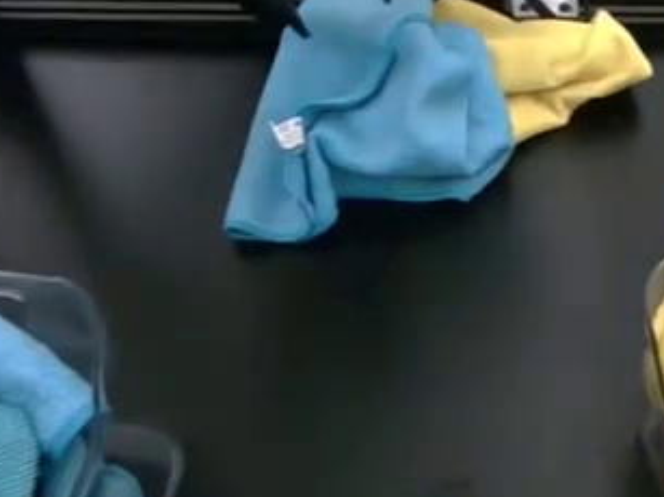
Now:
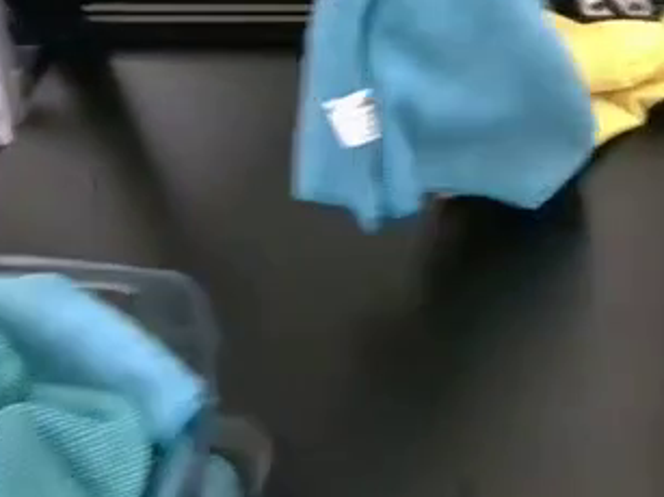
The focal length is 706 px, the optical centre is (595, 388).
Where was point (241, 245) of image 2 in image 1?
[156, 249]
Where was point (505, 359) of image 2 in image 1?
[427, 362]
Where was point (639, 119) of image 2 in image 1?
[563, 119]
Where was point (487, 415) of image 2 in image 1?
[409, 419]
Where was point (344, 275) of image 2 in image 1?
[264, 279]
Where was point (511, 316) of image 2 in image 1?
[435, 318]
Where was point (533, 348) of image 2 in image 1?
[456, 351]
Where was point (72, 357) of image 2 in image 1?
out of view
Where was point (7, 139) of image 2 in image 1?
out of view
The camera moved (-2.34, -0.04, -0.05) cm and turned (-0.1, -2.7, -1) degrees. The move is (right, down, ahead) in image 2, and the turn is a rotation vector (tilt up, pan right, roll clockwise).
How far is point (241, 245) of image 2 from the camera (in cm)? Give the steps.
In image 1: (156, 249)
Lens distortion: small
Corrected for the turn = (156, 249) rotated by (0.1, 2.7, 1) degrees = (203, 244)
Parallax in x = 203 − 241 = -38 px
Pixels from centre = 203 − 595 = -392 px
Depth = (focal length × move right − pixels from centre × move ahead) ÷ parallax = (706 × (-2.34) − (-392) × (-0.05)) ÷ (-38) = (-1652.04 − 19.6) ÷ (-38) = -1671.64 ÷ (-38) = 44.0 cm
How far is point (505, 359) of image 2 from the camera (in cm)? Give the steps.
In image 1: (427, 362)
Lens distortion: small
Corrected for the turn = (427, 362) rotated by (0.1, 2.7, 1) degrees = (462, 358)
Parallax in x = 462 − 505 = -43 px
Pixels from centre = 462 − 595 = -133 px
Depth = (focal length × move right − pixels from centre × move ahead) ÷ parallax = (706 × (-2.34) − (-133) × (-0.05)) ÷ (-43) = (-1652.04 − 6.65) ÷ (-43) = -1658.69 ÷ (-43) = 38.6 cm
